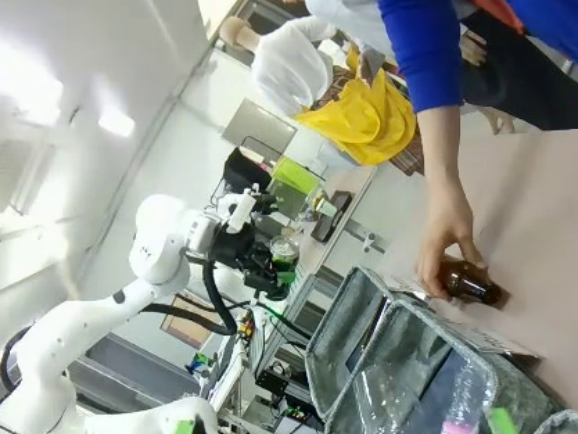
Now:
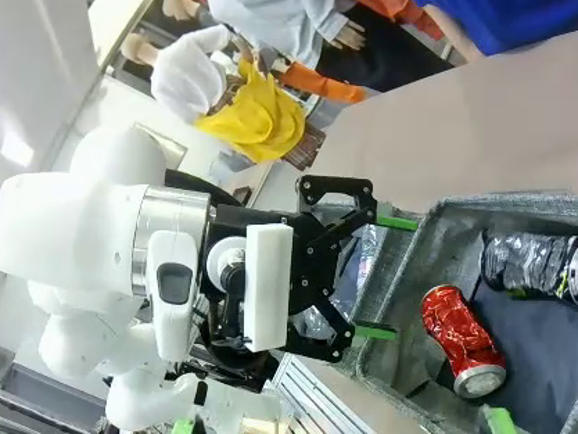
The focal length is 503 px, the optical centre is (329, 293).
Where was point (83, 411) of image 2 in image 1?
[168, 383]
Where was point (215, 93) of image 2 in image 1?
[320, 86]
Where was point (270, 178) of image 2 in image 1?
[374, 183]
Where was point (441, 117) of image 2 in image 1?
out of view
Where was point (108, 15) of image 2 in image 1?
out of view
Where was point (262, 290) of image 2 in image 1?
out of view
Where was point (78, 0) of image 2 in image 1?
out of view
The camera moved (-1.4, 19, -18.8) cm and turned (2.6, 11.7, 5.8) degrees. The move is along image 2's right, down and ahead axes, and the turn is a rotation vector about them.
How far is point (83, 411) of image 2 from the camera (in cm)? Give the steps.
Match in image 1: (168, 383)
Lens distortion: too large to triangulate
Depth ≈ 501.3 cm
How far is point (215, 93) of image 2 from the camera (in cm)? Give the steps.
Match in image 1: (320, 86)
Lens distortion: too large to triangulate
Depth ≈ 255.5 cm
